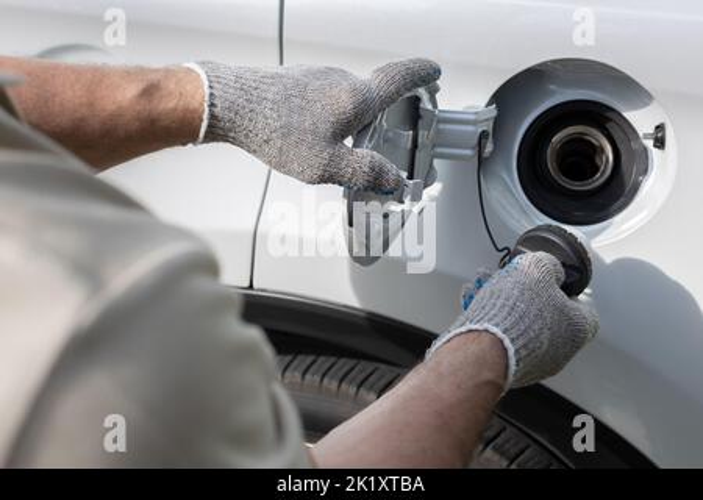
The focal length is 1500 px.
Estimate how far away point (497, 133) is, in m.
1.30
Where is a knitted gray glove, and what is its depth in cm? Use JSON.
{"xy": [308, 116], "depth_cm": 122.3}
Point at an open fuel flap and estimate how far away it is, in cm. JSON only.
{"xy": [416, 161], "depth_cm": 127.7}
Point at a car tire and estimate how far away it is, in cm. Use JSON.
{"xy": [364, 385], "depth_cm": 136.2}
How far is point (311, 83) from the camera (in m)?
1.23
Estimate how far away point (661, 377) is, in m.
1.26
